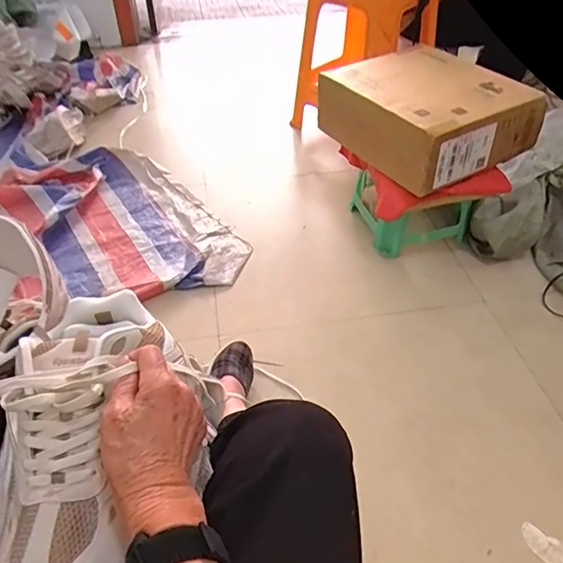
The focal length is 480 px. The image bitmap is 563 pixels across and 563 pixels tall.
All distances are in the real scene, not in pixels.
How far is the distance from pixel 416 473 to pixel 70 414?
607 millimetres

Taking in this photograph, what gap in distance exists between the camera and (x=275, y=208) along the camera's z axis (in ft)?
4.682

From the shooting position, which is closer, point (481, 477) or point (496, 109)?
point (481, 477)

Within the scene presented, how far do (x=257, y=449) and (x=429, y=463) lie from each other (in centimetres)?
51.0

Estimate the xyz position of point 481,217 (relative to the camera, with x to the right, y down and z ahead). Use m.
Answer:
(0.478, -0.154, 1.150)

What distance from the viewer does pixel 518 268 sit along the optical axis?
1.176 m

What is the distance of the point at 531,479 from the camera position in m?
0.796

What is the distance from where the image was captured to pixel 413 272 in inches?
46.15

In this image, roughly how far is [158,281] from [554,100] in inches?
53.33

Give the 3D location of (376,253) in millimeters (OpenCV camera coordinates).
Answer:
(241, -72, 1212)

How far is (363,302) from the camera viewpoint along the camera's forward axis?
3.566 feet

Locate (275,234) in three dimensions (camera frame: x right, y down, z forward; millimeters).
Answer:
(-17, -129, 1327)

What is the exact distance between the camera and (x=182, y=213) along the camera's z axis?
142.3 centimetres

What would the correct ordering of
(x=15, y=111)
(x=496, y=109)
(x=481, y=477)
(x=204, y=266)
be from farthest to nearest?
(x=15, y=111), (x=204, y=266), (x=496, y=109), (x=481, y=477)

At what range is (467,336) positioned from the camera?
1.015m

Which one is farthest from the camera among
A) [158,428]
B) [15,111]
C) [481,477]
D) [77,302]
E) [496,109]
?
[15,111]

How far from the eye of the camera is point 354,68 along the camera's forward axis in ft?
3.652

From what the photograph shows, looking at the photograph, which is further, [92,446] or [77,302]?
[77,302]

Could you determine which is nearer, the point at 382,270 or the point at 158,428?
the point at 158,428

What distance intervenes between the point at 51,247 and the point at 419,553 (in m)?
1.191

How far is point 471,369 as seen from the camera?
955 mm

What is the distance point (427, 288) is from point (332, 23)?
0.955 meters

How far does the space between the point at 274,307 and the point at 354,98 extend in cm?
47.9
